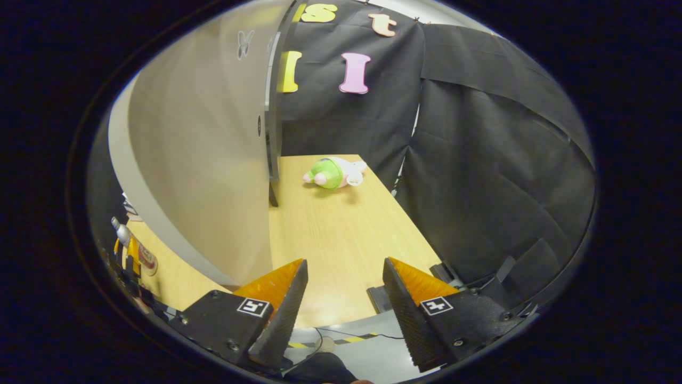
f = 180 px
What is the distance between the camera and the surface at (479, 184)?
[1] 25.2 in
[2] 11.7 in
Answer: 1
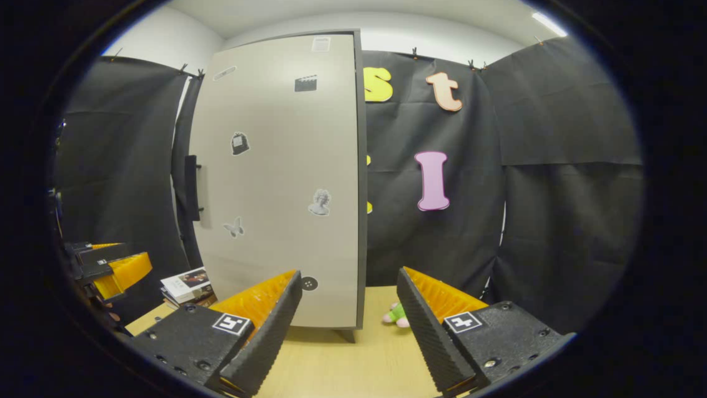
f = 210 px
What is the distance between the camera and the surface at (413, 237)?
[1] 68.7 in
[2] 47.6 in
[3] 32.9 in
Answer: 3
